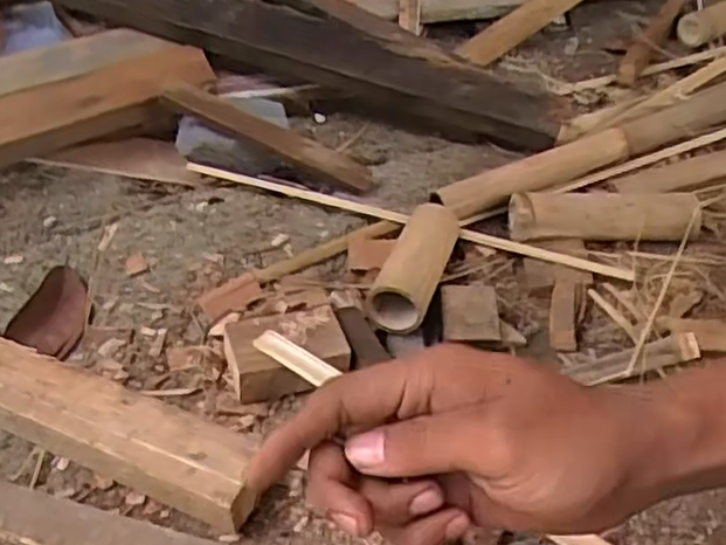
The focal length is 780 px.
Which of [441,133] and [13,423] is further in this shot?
[441,133]

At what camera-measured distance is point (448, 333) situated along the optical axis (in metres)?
0.708

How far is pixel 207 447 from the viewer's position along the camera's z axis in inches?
22.93

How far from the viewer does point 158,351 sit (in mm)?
706

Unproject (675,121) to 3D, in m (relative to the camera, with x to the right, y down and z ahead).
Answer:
(0.376, -0.182, 0.937)

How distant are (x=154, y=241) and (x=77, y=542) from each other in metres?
0.350

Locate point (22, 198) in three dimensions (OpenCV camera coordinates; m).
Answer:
(-0.370, -0.081, 0.853)

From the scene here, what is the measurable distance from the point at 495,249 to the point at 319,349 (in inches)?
9.18

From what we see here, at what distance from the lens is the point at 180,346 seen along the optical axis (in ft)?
2.321

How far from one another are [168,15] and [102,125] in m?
0.142

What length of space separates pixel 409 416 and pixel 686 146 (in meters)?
0.754

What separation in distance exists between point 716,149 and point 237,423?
2.186ft

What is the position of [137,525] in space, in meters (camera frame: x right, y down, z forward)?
(-0.152, 0.171, 0.529)

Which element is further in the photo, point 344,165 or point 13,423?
point 344,165

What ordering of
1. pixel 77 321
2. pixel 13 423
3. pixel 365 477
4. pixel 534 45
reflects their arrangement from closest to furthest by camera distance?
1. pixel 365 477
2. pixel 13 423
3. pixel 77 321
4. pixel 534 45

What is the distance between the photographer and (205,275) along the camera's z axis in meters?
0.770

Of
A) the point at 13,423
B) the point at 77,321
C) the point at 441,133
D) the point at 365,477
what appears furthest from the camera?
the point at 441,133

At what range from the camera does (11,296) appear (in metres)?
0.752

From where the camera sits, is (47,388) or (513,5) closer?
(47,388)

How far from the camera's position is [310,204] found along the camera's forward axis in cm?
83.6

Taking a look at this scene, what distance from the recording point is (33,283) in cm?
75.8

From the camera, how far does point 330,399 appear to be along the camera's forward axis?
30.2cm

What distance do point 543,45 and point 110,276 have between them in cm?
69.5
